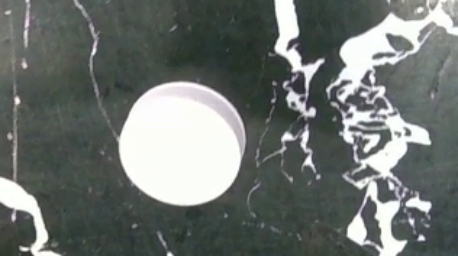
1. Judging by the image, how wide do you think the round white cap seen at (183, 143) is? (in inches) Number only.
1.5
